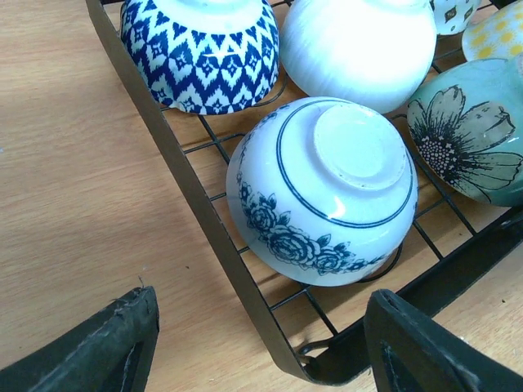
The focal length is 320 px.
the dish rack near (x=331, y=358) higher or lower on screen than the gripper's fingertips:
Lower
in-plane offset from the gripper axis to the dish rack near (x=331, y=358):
Right 3.3 cm, then down 6.5 cm
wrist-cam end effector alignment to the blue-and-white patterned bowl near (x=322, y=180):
Right 2.8 cm, then up 1.2 cm
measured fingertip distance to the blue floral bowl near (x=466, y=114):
19.1 cm
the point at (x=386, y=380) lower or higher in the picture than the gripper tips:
Lower
